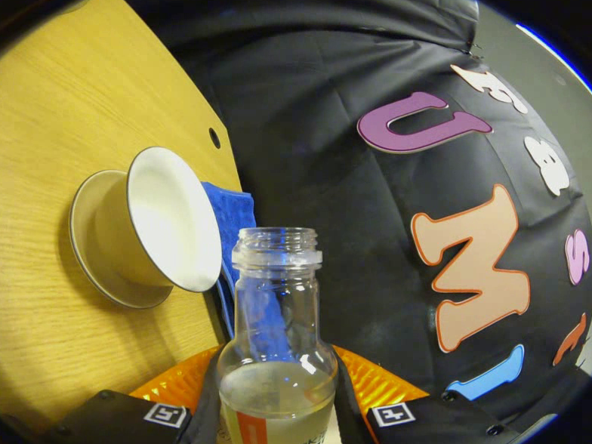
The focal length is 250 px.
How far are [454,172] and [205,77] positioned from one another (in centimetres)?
75.8

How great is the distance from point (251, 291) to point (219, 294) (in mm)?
199

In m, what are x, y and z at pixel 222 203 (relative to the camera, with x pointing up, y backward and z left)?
(0.035, -0.371, 0.117)

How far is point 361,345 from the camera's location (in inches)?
17.51

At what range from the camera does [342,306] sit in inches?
18.76

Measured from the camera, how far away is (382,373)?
0.09 metres

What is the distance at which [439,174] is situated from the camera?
0.50m

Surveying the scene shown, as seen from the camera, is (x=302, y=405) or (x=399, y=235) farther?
(x=399, y=235)

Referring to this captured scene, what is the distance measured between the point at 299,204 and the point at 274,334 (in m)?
0.48

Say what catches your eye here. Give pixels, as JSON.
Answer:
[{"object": "desk", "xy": [23, 153]}]

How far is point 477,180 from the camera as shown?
479 millimetres

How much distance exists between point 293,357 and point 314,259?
4.9cm

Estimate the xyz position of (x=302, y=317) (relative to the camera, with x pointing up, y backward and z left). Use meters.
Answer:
(-0.044, -0.091, -0.003)

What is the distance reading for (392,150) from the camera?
0.50m

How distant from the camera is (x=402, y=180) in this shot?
1.693 ft

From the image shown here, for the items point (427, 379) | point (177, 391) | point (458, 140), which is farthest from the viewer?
point (458, 140)

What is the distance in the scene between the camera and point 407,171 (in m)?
0.52

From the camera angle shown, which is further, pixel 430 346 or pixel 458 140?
pixel 458 140
